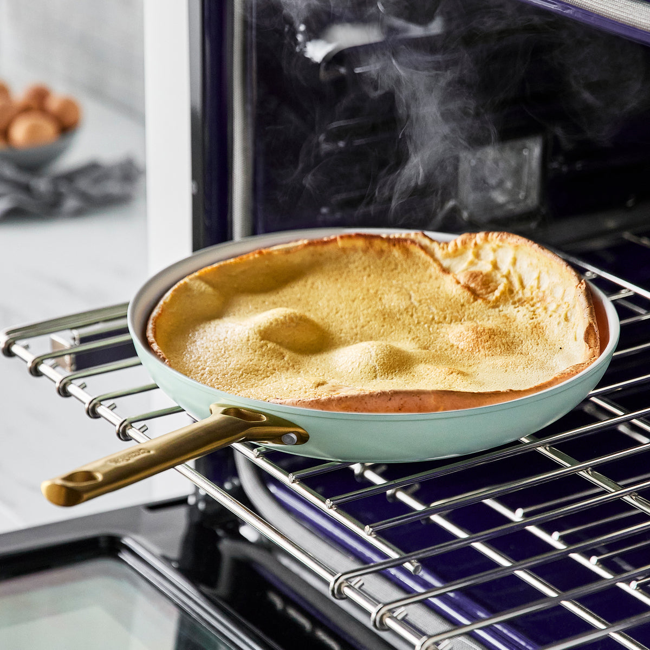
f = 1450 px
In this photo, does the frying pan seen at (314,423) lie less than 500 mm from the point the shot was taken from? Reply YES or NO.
NO.

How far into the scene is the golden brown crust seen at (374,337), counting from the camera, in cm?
Approx. 85.1 cm.

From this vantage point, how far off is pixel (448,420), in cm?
Approx. 72.8 cm.

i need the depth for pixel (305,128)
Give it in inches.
Approx. 39.2 in.

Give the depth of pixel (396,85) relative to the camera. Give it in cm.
Approx. 99.9 cm.

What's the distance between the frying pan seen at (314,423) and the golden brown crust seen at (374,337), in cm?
Approx. 13.6 cm.

